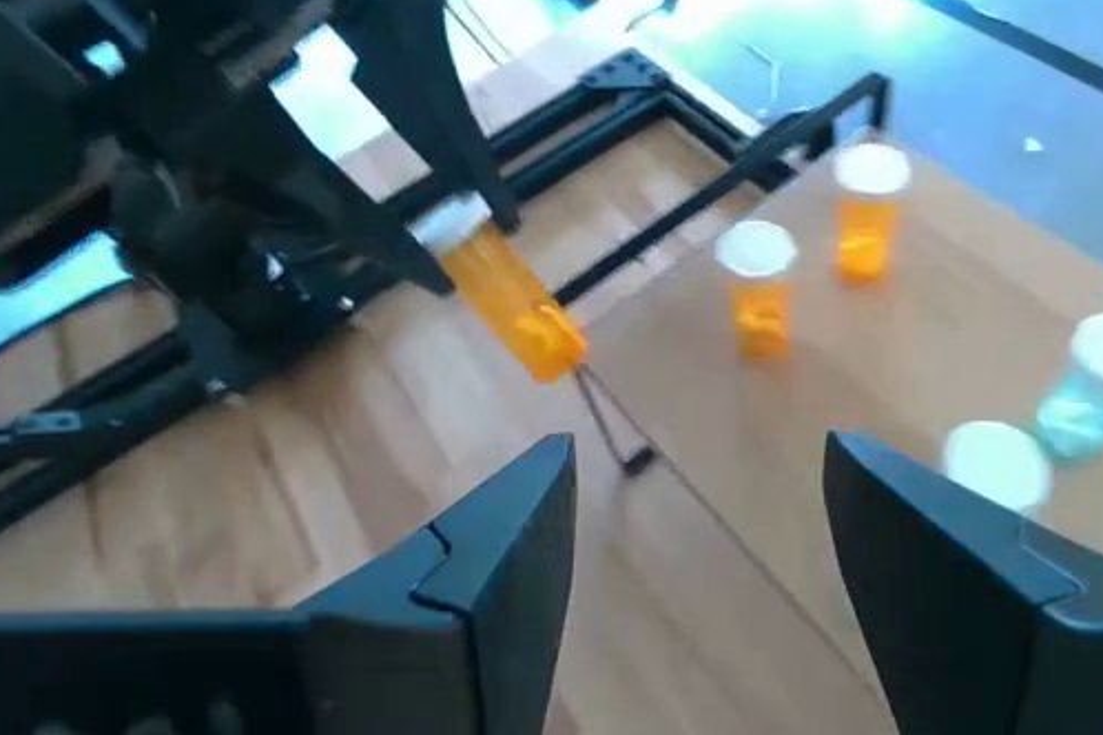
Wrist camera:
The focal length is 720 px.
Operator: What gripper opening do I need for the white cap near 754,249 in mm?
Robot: 29 millimetres
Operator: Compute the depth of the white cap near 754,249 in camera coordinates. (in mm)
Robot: 262 millimetres
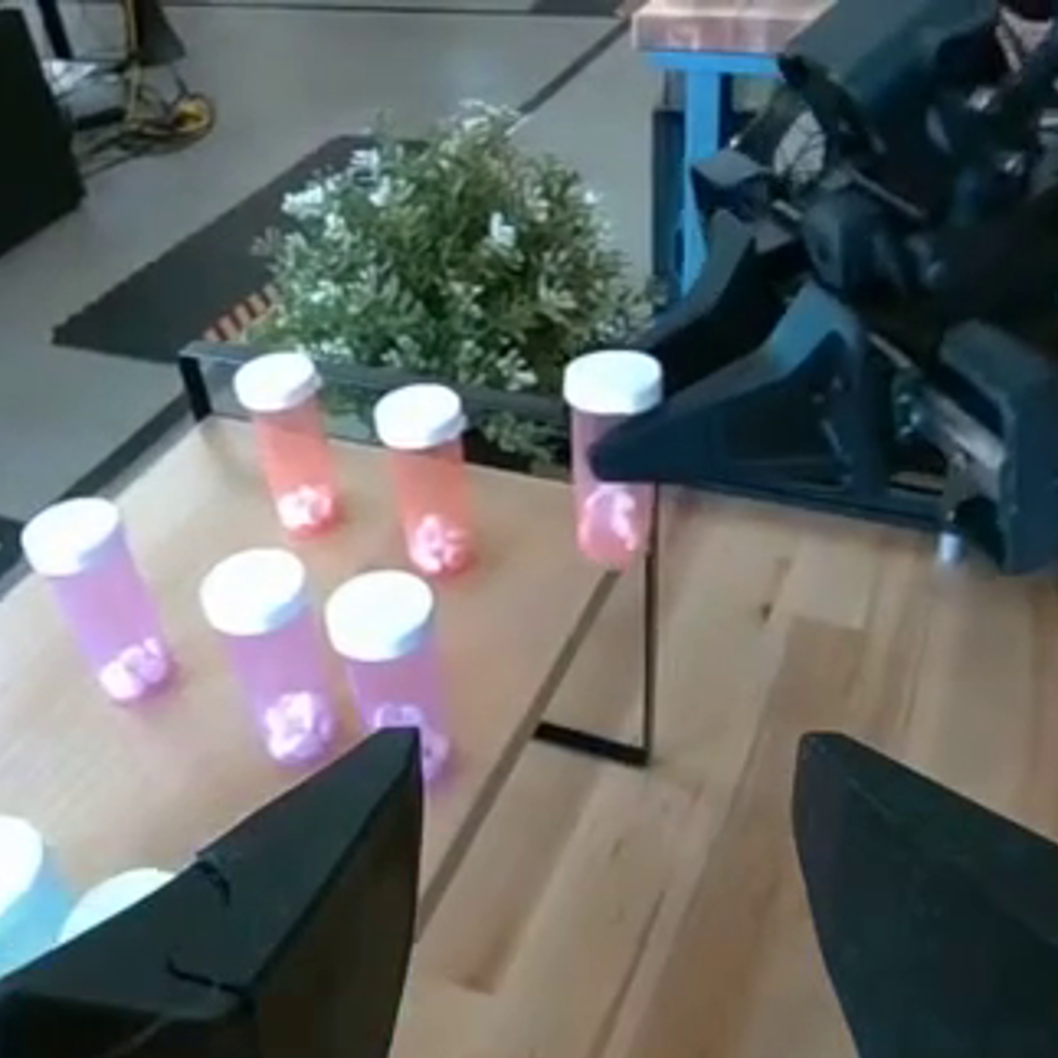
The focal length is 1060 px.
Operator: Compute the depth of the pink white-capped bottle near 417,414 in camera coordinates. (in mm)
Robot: 332 millimetres
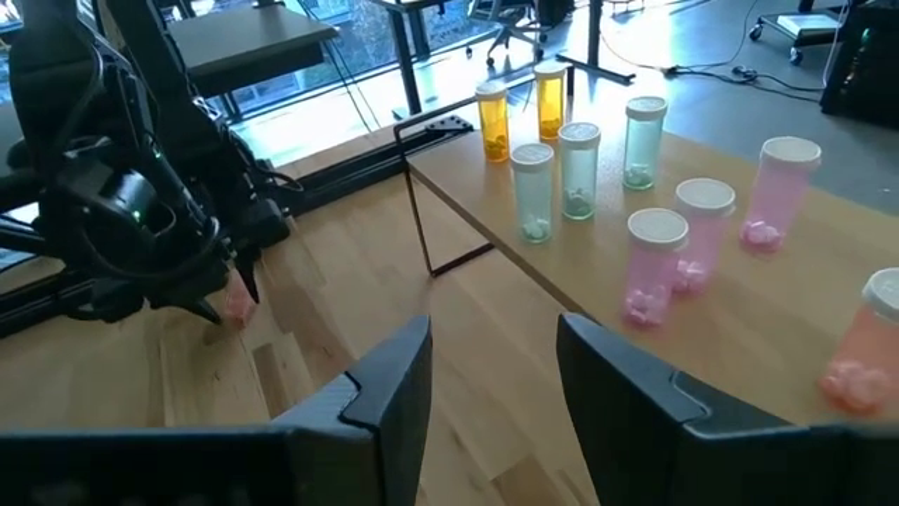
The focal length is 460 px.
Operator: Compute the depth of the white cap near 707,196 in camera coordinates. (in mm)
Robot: 216 millimetres
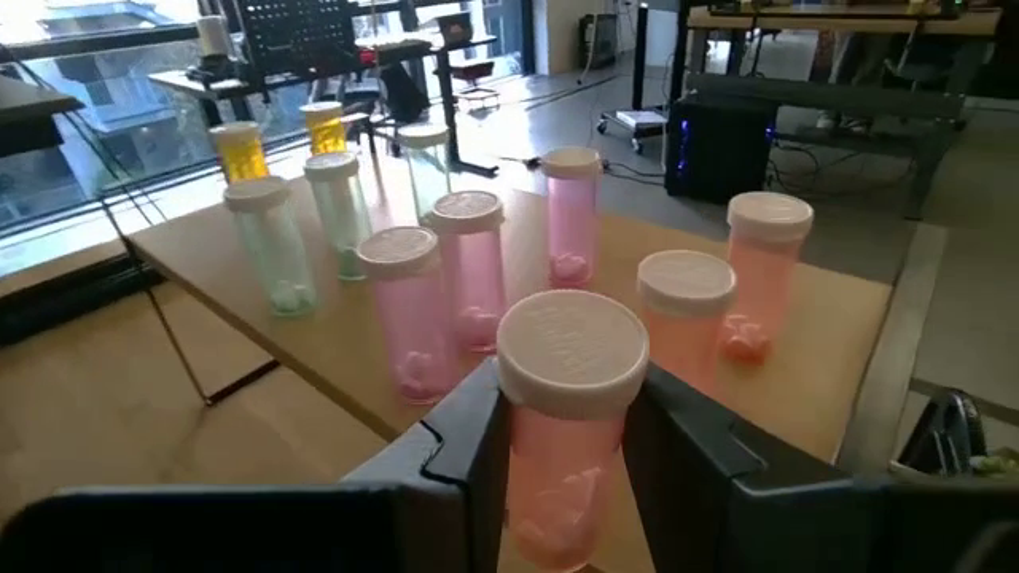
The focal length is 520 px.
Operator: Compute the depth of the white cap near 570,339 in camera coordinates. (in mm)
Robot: 89 millimetres
